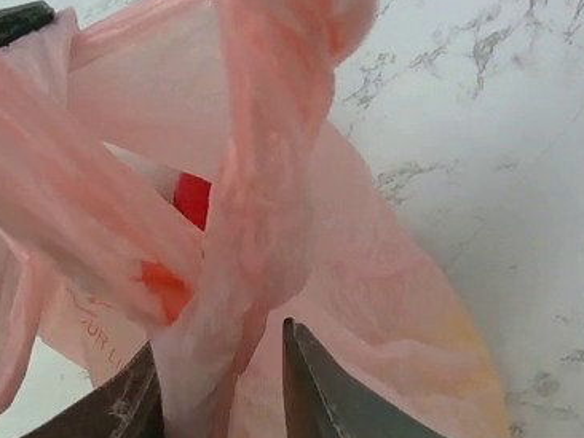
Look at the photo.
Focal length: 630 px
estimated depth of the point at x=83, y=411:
9 centimetres
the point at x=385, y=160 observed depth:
41 centimetres
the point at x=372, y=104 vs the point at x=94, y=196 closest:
the point at x=94, y=196
